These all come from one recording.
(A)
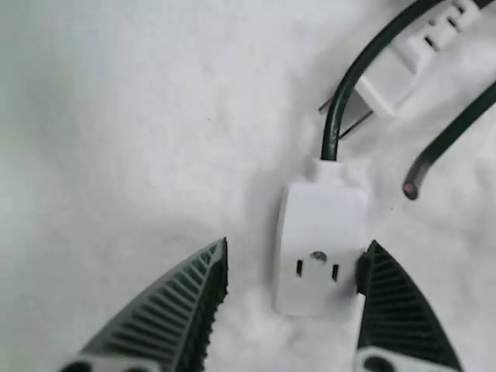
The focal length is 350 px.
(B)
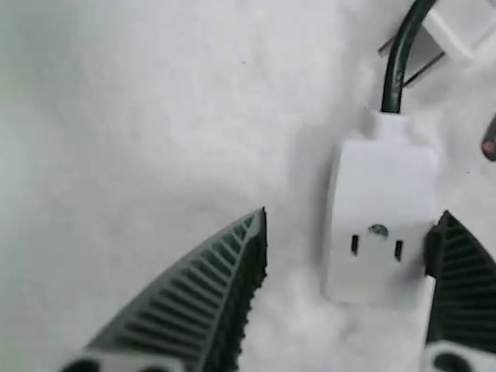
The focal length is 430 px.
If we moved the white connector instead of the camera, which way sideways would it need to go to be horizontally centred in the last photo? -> Left.
